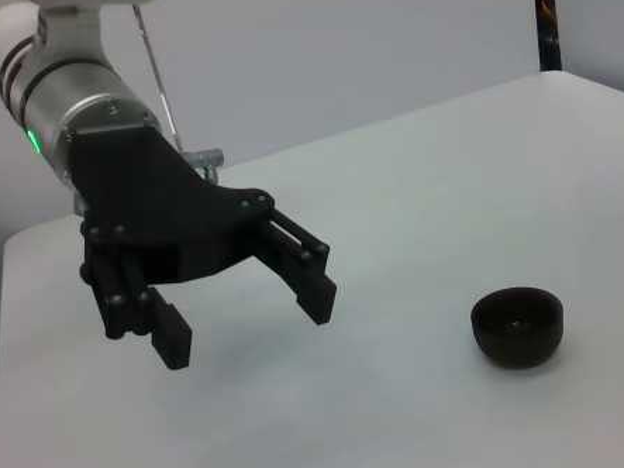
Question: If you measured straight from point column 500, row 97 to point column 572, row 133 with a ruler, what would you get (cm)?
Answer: ~13.8 cm

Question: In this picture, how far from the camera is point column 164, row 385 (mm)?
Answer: ~537 mm

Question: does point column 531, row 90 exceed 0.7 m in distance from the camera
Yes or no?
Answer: yes

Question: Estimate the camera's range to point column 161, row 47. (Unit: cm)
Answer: ~79.7 cm

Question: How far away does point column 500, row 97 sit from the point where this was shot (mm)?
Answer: ~889 mm

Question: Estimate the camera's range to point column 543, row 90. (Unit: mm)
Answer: ~886 mm

